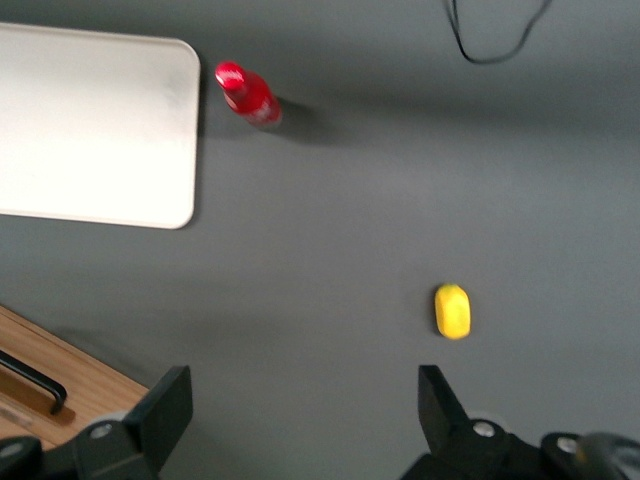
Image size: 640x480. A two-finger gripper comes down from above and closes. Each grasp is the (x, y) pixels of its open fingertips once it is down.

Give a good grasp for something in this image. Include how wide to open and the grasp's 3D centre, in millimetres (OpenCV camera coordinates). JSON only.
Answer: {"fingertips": [[421, 313], [477, 303]], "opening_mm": 86, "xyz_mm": [188, 103, 579]}

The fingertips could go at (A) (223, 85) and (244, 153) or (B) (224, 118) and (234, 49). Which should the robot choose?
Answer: B

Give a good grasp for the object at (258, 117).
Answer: [[229, 111], [256, 67]]

